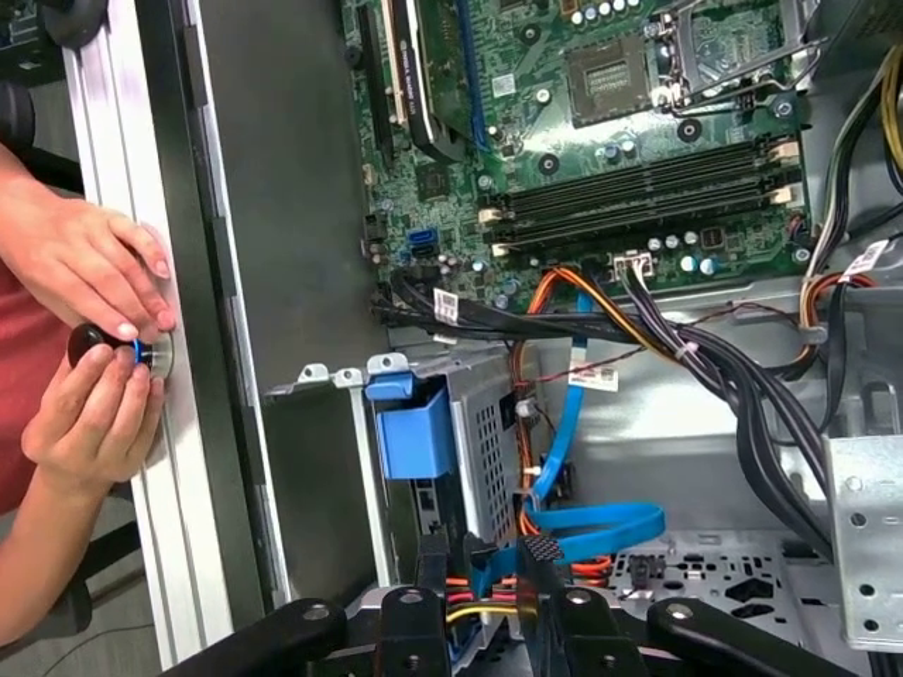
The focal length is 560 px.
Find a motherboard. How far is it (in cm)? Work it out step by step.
Location: (594, 137)
Edges: (361, 155), (800, 155)
Apparent size = 800 − 361 = 439 px
Actual size ≈ 25.0 cm
Depth = focal length × actual size / apparent size = 560 × 25.0 / 439 = 31.9 cm
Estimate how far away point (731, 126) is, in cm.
28.7
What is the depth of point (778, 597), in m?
0.262
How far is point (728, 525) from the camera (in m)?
0.318
